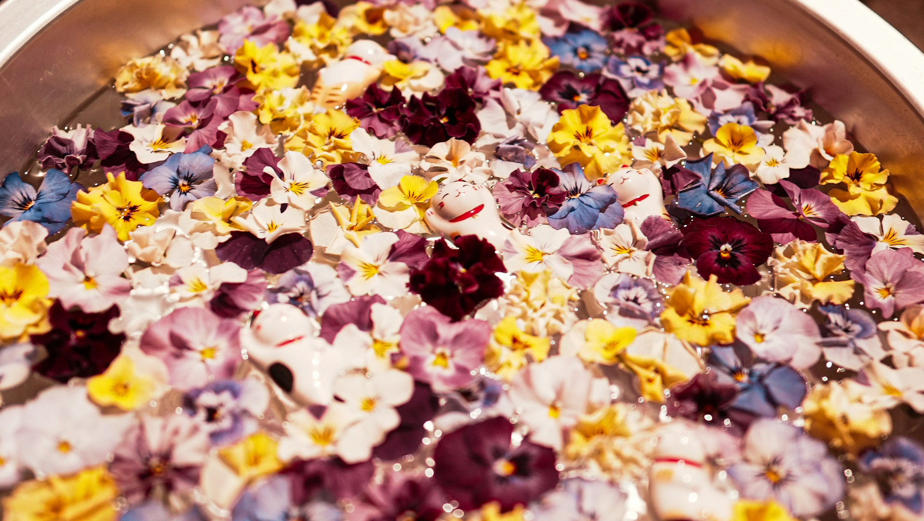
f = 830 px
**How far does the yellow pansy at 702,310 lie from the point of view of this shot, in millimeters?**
377 millimeters.

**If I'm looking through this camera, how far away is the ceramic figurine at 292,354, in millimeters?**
351 millimeters.

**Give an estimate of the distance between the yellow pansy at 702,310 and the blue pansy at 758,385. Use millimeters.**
41 millimeters.

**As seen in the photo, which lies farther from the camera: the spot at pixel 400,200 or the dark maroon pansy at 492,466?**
The spot at pixel 400,200.

